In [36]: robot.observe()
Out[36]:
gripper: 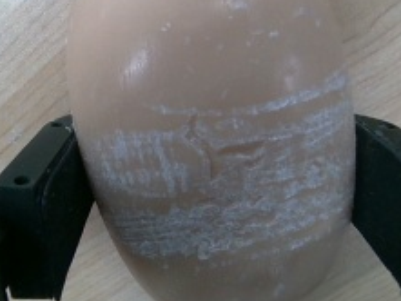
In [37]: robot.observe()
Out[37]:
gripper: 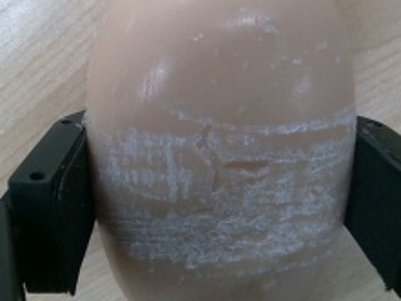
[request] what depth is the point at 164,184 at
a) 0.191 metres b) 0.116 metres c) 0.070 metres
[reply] c
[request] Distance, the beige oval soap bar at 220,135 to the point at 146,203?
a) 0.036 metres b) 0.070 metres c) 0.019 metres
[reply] c
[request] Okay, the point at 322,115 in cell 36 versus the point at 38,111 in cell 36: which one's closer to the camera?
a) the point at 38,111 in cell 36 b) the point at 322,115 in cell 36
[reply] b
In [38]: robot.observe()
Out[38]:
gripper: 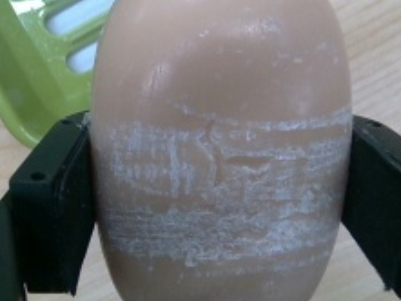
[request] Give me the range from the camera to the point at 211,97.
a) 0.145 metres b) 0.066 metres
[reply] b
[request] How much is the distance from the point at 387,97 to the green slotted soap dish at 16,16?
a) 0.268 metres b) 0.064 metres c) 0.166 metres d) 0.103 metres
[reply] c
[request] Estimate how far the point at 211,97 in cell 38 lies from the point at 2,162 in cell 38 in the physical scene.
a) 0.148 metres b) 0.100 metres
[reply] a
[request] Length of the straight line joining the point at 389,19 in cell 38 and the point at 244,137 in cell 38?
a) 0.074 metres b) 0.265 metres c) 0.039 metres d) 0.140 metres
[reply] d
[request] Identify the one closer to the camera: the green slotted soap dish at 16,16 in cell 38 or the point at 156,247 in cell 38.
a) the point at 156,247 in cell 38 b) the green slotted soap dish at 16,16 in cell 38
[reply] a
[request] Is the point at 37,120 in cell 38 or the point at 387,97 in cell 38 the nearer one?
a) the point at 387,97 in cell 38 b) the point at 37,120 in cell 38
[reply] b
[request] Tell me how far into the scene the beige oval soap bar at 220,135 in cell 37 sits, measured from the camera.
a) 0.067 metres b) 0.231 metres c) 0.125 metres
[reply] a
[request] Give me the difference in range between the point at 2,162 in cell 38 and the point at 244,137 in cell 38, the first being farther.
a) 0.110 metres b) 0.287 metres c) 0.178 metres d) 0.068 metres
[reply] a
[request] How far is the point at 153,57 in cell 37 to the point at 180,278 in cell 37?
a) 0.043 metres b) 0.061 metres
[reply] a
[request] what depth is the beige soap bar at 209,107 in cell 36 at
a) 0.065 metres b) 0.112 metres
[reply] a
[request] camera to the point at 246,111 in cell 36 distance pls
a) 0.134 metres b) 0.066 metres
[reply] b
